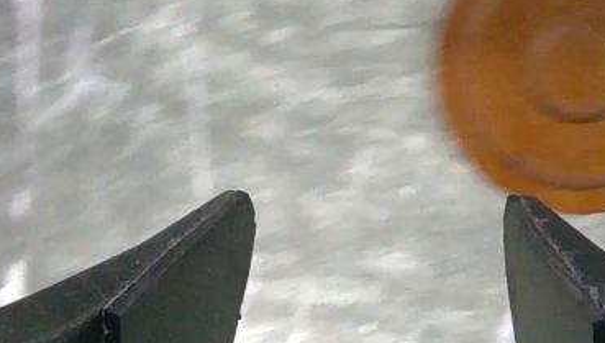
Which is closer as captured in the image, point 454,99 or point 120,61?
point 454,99

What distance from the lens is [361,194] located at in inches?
11.12

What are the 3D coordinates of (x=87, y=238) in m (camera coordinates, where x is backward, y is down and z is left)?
(-0.309, 0.027, 0.086)

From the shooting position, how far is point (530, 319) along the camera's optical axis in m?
0.113

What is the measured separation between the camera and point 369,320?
0.289m

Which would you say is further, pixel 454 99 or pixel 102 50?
pixel 102 50

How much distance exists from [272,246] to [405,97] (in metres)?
0.080

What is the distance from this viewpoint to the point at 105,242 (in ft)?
1.008

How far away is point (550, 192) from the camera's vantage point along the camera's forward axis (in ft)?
0.846

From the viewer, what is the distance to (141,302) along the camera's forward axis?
9.4cm

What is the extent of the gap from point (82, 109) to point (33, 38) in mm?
35

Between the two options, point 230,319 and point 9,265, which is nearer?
point 230,319

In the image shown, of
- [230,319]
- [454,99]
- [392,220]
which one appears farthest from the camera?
[392,220]

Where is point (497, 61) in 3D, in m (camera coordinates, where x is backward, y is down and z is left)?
(-0.257, -0.041, -0.073)

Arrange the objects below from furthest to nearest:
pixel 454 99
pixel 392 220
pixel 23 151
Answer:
1. pixel 23 151
2. pixel 392 220
3. pixel 454 99

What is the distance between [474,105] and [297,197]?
0.079 m

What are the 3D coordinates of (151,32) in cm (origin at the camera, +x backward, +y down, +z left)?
(-29.1, -5.6, 5.9)

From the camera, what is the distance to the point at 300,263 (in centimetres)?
29.2

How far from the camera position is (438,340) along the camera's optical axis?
11.21 inches

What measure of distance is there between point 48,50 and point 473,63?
17.0cm

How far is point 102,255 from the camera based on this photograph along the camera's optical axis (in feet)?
1.012

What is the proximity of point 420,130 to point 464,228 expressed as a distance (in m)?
0.042
